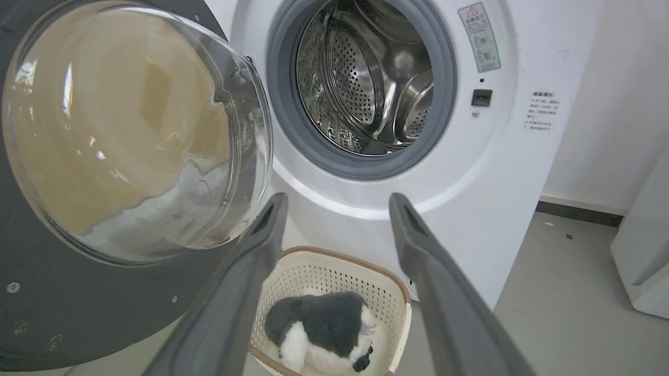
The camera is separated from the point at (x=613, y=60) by 0.58m.
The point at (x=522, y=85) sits 0.30m from the camera.
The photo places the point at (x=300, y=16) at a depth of 0.41m.
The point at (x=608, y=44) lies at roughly 0.57m from the camera.
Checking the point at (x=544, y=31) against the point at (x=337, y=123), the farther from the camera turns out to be the point at (x=337, y=123).
